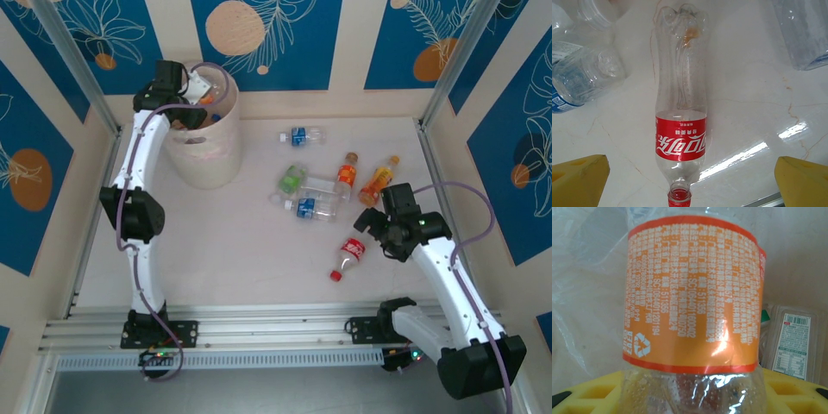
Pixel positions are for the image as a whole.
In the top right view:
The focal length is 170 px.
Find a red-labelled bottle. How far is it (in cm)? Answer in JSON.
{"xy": [681, 129], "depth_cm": 17.9}
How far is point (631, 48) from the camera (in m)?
0.246
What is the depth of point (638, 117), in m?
0.259
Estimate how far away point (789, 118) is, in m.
0.205
